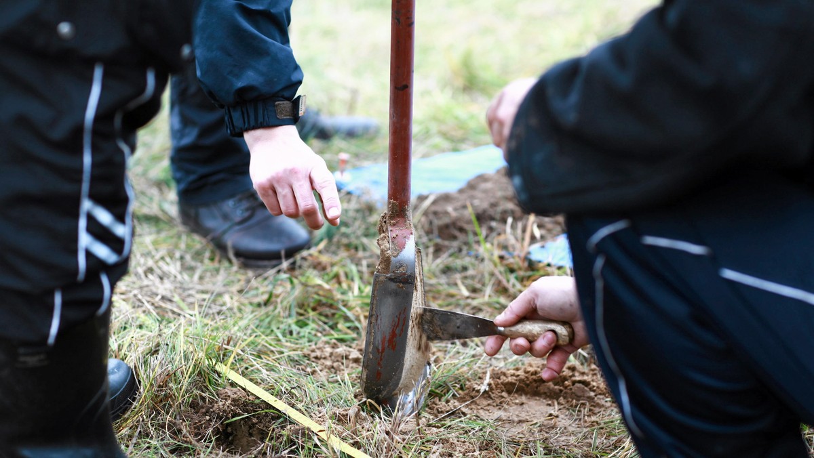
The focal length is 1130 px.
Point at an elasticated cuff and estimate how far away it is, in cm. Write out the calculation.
Pixel: (254, 116)
Endpoints: (226, 120), (293, 118)
Size in the image = sqrt((293 - 226)^2 + (120 - 118)^2) = 67 px
Real size: about 9.0 cm
Distance = focal length * real size / size in the image = 1130 * 9.0 / 67 = 151.8 cm
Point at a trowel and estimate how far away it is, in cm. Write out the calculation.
Pixel: (486, 326)
Endpoints: (420, 323), (572, 332)
Size in the image = sqrt((572 - 420)^2 + (332 - 323)^2) = 152 px
Real size: about 21.6 cm
Distance = focal length * real size / size in the image = 1130 * 21.6 / 152 = 160.6 cm
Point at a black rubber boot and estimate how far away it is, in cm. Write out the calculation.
Pixel: (121, 387)
Endpoints: (119, 360), (121, 417)
Size in the image = sqrt((121 - 119)^2 + (417 - 360)^2) = 57 px
Real size: about 8.6 cm
Distance = focal length * real size / size in the image = 1130 * 8.6 / 57 = 170.5 cm
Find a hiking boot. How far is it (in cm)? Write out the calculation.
Pixel: (245, 230)
Endpoints: (178, 210), (305, 247)
Size in the image = sqrt((305 - 178)^2 + (247 - 210)^2) = 132 px
Real size: about 26.4 cm
Distance = focal length * real size / size in the image = 1130 * 26.4 / 132 = 226.0 cm
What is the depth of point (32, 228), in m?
1.29
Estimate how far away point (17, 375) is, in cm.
136.1
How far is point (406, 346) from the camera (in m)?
1.59
